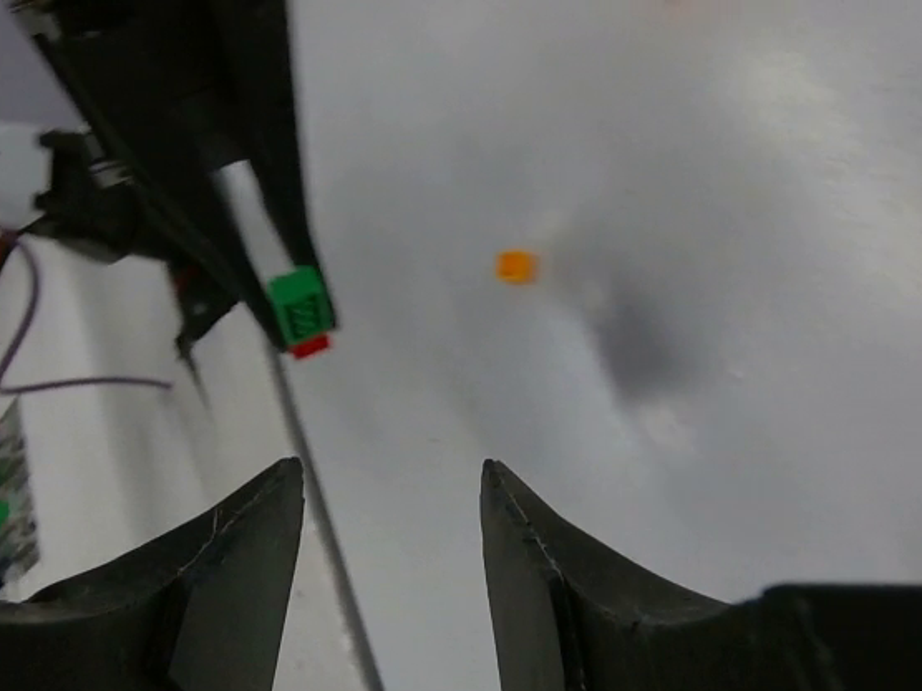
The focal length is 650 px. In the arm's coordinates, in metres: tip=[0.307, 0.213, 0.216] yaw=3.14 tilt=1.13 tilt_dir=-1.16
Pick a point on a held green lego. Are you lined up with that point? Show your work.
Held green lego: at (300, 305)
Where the gripper would land, going straight down: (689, 468)
Gap right in the image ≈ -0.072 m
Gap up in the image ≈ 0.057 m
Image right, in the arm's axes = (cos(yaw), sin(yaw)) = (cos(3.14), sin(3.14)) = (-1.000, 0.002)
Image up, in the arm's axes = (-sin(yaw), cos(yaw)) = (-0.002, -1.000)
Move = gap right · image right + gap up · image up = -0.072 · (-1.000, 0.002) + 0.057 · (-0.002, -1.000) = (0.072, -0.057) m
New position = tip + move = (0.307, 0.213) + (0.072, -0.057) = (0.379, 0.156) m
Length of the move = √(0.072² + (-0.057)²) = 0.092 m
Lined up (within 0.02 m)? 0.092 ≥ 0.02, so no
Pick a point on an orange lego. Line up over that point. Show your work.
Orange lego: at (518, 265)
Where the gripper would land, going straight down: (689, 468)
Gap right in the image ≈ -0.087 m
Gap up in the image ≈ 0.113 m
Image right, in the arm's axes = (cos(yaw), sin(yaw)) = (cos(3.14), sin(3.14)) = (-1.000, 0.002)
Image up, in the arm's axes = (-sin(yaw), cos(yaw)) = (-0.002, -1.000)
Move = gap right · image right + gap up · image up = -0.087 · (-1.000, 0.002) + 0.113 · (-0.002, -1.000) = (0.087, -0.113) m
New position = tip + move = (0.307, 0.213) + (0.087, -0.113) = (0.394, 0.100) m
Length of the move = √(0.087² + (-0.113)²) = 0.143 m
Lined up before moving (within 0.02 m)? 0.143 ≥ 0.02, so no
